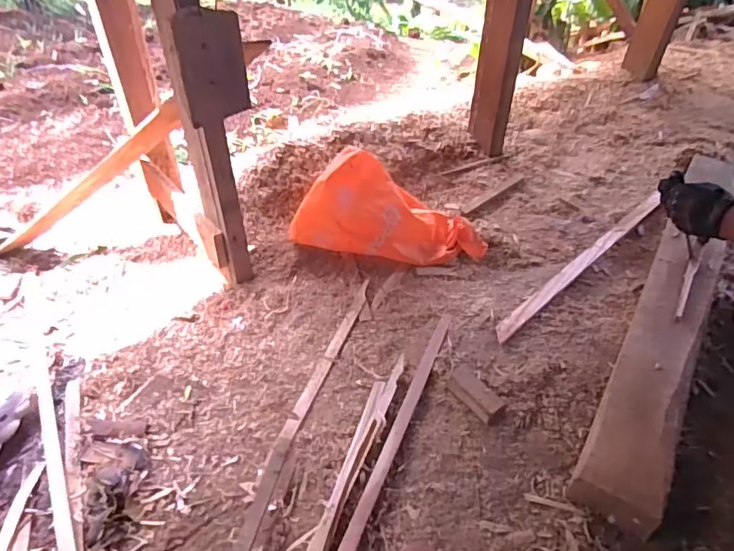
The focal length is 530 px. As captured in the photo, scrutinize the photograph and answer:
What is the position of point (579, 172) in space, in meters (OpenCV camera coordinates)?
(0.643, -0.312, 1.595)

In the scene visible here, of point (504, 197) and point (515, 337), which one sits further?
point (504, 197)

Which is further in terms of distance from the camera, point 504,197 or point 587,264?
point 504,197

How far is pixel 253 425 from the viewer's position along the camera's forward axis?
937 mm

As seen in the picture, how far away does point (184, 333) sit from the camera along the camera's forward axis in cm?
113.5

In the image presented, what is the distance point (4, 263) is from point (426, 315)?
1.543 meters

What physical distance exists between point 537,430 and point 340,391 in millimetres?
356

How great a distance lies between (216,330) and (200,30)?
587 millimetres

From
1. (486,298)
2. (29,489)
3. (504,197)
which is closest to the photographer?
(29,489)

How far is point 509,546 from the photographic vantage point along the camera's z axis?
761mm

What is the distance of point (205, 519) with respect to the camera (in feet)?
2.649

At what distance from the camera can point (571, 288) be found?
3.864 feet

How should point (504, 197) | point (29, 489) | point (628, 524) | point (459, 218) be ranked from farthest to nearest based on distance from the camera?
point (504, 197), point (459, 218), point (29, 489), point (628, 524)

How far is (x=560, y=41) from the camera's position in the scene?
2335 millimetres

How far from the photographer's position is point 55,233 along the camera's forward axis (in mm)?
1941

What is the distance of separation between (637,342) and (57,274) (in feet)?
5.322

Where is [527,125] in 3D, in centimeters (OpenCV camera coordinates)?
(53.7, -50.0, 176.0)

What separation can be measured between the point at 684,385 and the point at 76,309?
1.455 metres

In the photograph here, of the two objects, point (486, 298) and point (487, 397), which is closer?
point (487, 397)

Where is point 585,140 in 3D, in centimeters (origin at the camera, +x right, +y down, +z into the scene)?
(72.0, -44.3, 173.3)

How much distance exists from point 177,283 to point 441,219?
695 millimetres

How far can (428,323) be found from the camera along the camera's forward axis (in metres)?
1.110

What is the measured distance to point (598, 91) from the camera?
6.224ft
